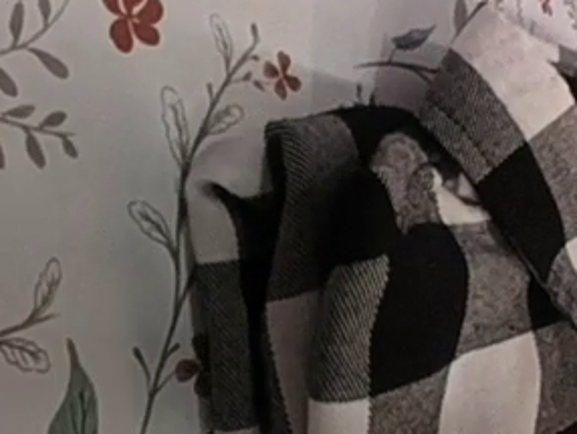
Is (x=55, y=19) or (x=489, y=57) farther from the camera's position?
(x=489, y=57)

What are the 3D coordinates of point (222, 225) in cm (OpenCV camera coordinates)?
(-1.4, 0.2, 14.9)

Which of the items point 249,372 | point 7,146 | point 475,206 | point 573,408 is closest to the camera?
point 7,146

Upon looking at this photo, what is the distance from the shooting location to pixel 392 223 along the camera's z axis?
0.476 ft

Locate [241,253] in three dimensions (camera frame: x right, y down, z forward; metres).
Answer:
(-0.010, 0.008, 0.148)

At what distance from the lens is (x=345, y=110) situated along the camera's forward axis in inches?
6.83

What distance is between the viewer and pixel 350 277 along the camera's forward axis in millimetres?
136

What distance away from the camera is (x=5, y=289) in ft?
0.39

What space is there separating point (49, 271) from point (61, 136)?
27 millimetres

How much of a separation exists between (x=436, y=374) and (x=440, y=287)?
2.0 cm

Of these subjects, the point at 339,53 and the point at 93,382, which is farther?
the point at 339,53

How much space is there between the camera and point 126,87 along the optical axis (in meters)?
0.14

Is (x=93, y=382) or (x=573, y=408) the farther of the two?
(x=573, y=408)

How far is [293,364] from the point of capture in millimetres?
142

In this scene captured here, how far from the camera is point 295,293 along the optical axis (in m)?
0.14

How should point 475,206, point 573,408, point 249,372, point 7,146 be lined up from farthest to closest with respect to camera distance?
point 573,408 → point 475,206 → point 249,372 → point 7,146

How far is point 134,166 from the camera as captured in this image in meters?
0.14

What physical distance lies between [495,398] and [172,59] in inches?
4.65

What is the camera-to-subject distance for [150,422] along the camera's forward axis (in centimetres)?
14.0

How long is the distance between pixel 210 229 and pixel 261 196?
0.01 meters

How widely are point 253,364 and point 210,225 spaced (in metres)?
0.03

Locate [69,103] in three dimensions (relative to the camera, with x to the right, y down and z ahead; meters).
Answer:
(-0.043, -0.023, 0.131)

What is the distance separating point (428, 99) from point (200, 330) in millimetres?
88
